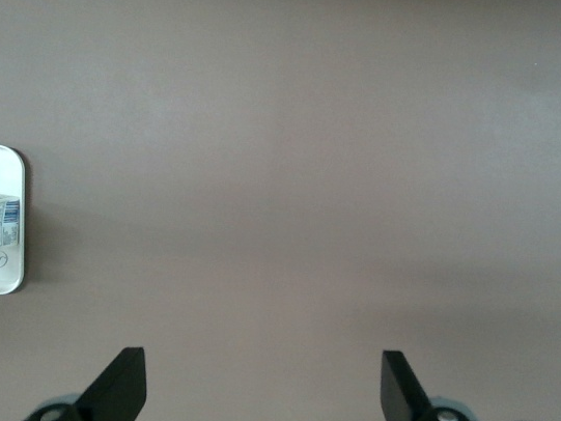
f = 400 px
lens-to-pixel [88, 324] distance: 0.614 m
pixel [550, 278] range from camera: 0.567 m
pixel [218, 281] z distance from camera: 0.596 m
pixel [233, 74] depth (from camera): 0.563 m
pixel [233, 74] → pixel [550, 278] length: 0.543 m
sensor-to-pixel [158, 363] distance: 0.615 m
